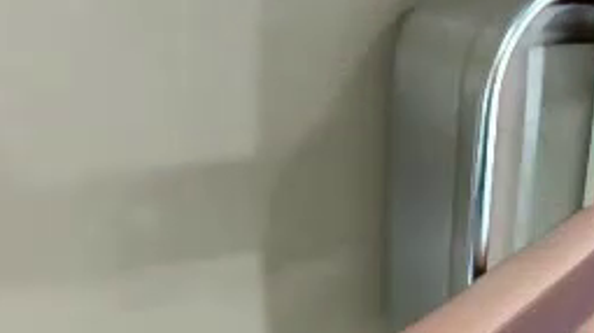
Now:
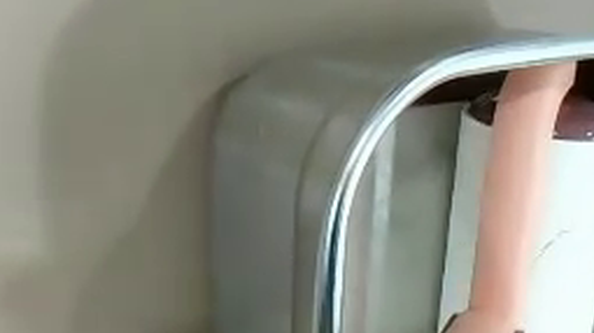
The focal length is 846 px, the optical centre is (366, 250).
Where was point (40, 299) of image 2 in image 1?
[247, 176]
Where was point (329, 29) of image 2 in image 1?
out of view
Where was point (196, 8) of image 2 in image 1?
out of view
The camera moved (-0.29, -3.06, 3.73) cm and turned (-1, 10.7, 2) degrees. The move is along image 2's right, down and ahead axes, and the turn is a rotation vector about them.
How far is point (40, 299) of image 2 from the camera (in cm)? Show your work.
Same point in image 1: (247, 176)
Lens distortion: too large to triangulate
Depth by eye ≈ 16.5 cm
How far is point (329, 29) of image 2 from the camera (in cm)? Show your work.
Same point in image 1: out of view, so can't triangulate
Depth by eye ≈ 18.9 cm
